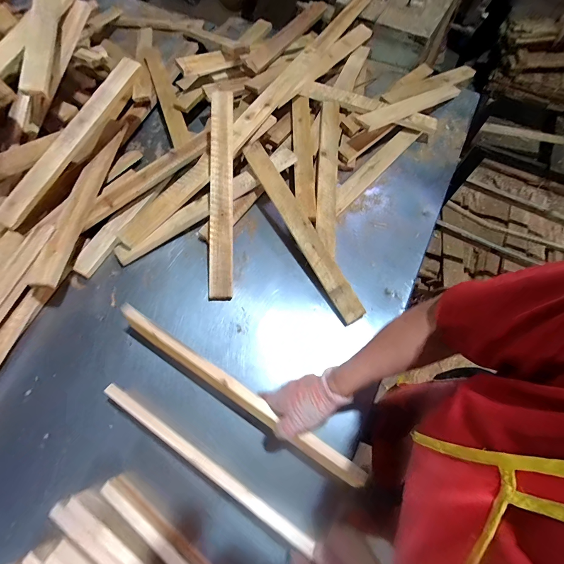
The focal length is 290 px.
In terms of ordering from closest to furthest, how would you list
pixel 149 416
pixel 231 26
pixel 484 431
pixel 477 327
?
pixel 484 431
pixel 477 327
pixel 149 416
pixel 231 26

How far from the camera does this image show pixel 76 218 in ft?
2.16

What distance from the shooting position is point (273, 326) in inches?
25.47

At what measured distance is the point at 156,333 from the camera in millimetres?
541

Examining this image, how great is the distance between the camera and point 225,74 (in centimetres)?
89.3

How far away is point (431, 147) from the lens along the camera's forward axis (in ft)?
3.10

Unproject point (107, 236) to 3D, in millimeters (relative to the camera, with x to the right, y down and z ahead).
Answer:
(-417, -109, 703)

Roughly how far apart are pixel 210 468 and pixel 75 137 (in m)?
0.76

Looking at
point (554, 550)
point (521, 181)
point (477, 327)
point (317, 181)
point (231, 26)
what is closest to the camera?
point (554, 550)

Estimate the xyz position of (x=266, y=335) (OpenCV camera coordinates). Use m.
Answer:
(-0.033, 0.115, 0.636)

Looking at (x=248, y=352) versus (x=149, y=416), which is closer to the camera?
(x=149, y=416)

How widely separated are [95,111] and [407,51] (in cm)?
112.1

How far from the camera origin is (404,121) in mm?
914

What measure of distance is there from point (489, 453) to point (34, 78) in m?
1.01

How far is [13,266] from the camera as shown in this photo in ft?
1.98

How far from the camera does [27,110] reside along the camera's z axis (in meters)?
0.69

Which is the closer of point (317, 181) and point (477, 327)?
point (477, 327)

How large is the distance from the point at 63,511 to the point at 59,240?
479mm

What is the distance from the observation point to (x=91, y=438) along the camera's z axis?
1.741 ft

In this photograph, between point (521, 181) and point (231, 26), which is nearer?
point (231, 26)

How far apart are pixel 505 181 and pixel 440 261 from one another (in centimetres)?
135.5

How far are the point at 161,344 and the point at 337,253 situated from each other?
0.44 meters

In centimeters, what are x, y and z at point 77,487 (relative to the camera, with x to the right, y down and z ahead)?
(-34.3, 34.4, 49.4)
